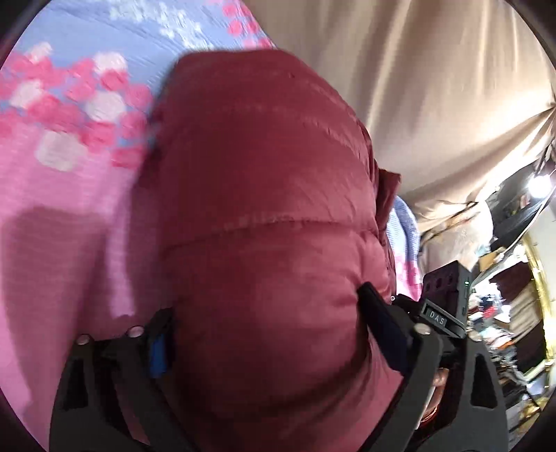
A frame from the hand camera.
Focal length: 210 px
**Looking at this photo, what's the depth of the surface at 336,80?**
38 centimetres

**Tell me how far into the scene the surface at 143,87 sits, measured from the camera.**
11 centimetres

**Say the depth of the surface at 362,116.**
47 centimetres

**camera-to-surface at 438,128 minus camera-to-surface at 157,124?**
32 centimetres

